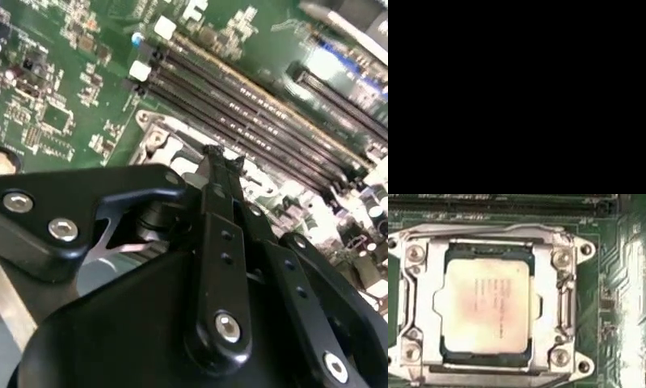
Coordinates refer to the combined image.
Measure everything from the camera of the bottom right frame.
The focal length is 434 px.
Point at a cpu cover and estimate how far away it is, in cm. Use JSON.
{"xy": [421, 309], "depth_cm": 20.1}
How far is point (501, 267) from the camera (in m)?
0.201
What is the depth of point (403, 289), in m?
0.204
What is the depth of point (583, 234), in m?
0.211
